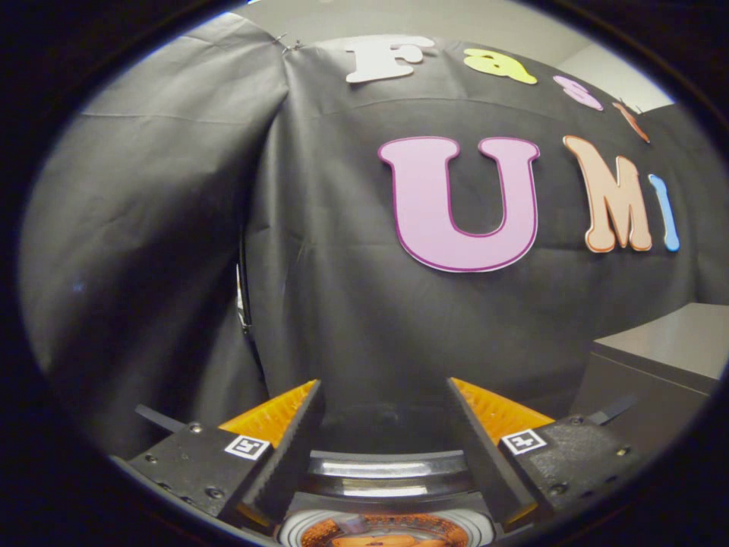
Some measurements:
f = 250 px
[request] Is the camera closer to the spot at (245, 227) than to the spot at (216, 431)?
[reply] No
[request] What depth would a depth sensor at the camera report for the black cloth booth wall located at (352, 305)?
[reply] It's about 0.43 metres away.
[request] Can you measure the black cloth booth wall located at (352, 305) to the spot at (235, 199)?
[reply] Roughly 0.29 metres.
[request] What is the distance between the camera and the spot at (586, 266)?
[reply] 0.34 metres, roughly.
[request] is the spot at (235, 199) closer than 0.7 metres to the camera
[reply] Yes
